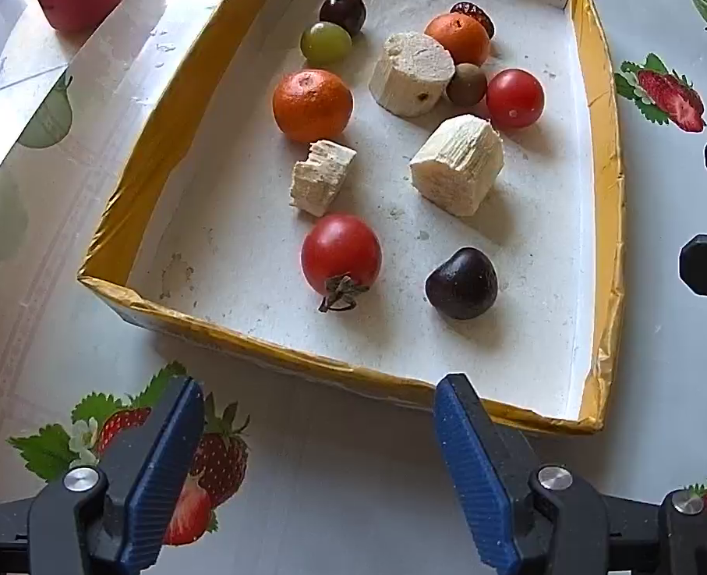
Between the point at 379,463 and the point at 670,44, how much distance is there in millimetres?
363

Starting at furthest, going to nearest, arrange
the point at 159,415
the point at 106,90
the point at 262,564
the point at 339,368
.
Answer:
1. the point at 106,90
2. the point at 262,564
3. the point at 339,368
4. the point at 159,415

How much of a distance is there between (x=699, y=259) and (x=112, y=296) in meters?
0.179

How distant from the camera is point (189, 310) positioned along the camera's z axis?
0.183m

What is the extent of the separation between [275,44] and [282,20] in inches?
0.87

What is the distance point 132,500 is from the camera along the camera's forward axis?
69 millimetres

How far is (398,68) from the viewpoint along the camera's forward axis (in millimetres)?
204

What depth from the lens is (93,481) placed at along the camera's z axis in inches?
2.77

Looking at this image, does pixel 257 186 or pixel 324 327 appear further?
pixel 257 186

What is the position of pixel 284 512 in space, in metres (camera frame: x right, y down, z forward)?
(-0.024, 0.085, 0.165)

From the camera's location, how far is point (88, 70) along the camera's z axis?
208mm

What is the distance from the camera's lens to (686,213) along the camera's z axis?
219mm

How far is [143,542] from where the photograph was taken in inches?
2.63

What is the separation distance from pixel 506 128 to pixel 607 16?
0.572 feet

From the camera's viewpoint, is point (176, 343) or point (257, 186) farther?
point (257, 186)

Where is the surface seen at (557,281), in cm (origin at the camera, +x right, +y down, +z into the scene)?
(8.9, -0.2, 19.6)

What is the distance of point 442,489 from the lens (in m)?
0.168

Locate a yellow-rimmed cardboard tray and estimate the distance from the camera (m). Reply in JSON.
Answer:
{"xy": [603, 186], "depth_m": 0.190}
